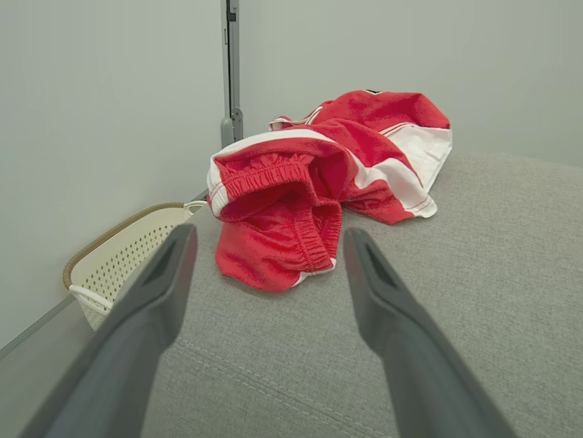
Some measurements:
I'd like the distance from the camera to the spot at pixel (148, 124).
72.0 cm
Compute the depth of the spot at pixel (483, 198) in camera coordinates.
40.9 cm
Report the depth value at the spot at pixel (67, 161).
56.5 cm
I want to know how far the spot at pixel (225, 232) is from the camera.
31.8 cm
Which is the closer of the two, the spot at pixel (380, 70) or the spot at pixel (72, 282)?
the spot at pixel (72, 282)
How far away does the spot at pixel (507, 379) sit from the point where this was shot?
24.4 cm
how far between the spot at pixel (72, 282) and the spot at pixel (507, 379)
60.4 cm
